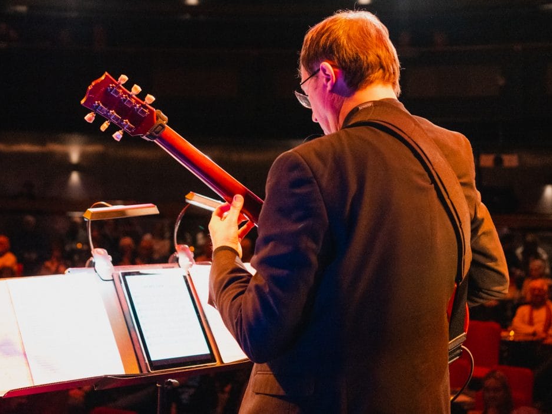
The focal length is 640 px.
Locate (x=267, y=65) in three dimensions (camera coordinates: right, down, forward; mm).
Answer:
(-117, -2004, 9070)

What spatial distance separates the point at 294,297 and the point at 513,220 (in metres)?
7.79

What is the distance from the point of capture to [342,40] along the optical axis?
1324mm

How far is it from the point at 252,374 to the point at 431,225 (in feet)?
1.52

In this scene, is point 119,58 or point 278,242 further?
point 119,58

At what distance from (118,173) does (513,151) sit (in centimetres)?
580

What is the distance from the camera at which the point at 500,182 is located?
8.96 metres

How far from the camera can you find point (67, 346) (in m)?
1.72

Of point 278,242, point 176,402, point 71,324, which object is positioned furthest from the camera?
point 176,402

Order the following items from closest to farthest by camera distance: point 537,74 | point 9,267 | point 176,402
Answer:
1. point 176,402
2. point 9,267
3. point 537,74

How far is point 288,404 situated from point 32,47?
8.70 meters

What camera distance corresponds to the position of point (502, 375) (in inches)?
157

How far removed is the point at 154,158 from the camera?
9.83 meters

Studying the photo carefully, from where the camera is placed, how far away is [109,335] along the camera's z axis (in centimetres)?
180

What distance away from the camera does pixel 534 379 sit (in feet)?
16.1

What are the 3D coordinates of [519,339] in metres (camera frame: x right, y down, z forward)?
(2.08, 1.13, 5.45)

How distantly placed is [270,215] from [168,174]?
28.7 feet

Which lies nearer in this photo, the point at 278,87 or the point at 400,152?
the point at 400,152

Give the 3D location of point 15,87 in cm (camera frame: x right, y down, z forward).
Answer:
(-362, -167, 889)

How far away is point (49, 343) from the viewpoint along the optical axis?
1702mm

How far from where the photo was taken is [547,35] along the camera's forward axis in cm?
892

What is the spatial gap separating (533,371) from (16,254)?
21.7ft

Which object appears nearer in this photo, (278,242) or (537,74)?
(278,242)
